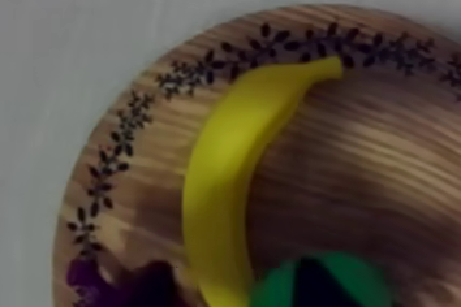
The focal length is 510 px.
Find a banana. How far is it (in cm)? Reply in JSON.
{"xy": [258, 106], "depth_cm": 23.6}
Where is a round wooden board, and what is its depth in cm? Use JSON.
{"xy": [416, 177], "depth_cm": 24.5}
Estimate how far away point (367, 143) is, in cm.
25.2
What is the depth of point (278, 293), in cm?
21.3
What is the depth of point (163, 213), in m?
0.281
